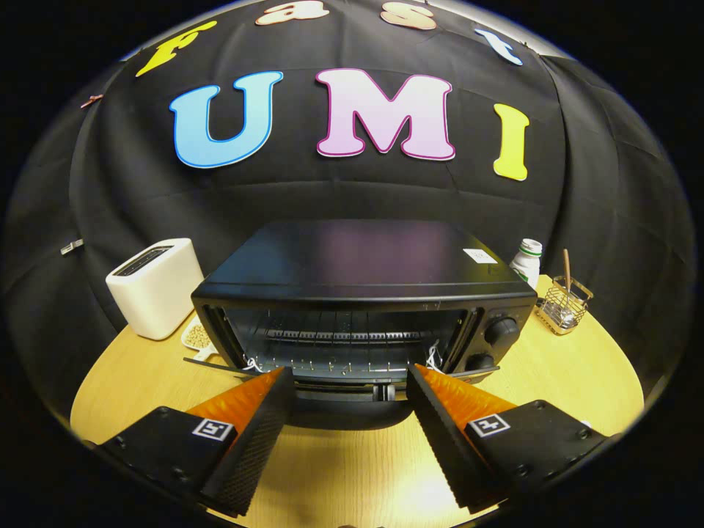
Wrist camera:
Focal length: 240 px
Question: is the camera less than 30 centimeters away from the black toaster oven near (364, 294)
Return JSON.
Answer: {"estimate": true}

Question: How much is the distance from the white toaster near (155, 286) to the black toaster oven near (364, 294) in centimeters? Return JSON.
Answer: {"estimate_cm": 40.0}

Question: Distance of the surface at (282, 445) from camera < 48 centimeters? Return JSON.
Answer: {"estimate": true}

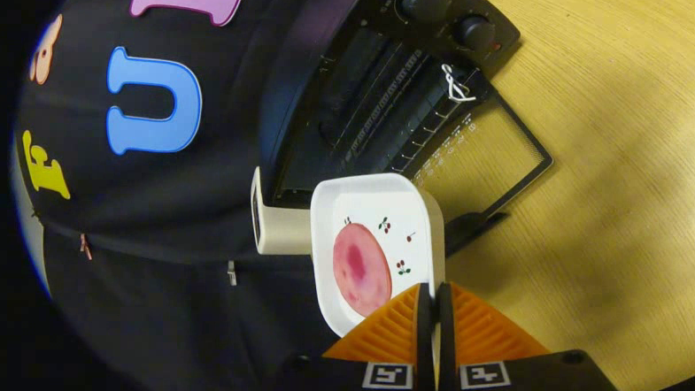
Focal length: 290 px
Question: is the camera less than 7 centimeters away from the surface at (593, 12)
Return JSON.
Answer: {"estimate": false}

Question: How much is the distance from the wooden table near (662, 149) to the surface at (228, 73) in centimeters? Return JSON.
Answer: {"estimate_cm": 80.2}

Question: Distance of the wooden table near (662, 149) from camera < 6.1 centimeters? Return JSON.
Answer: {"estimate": false}

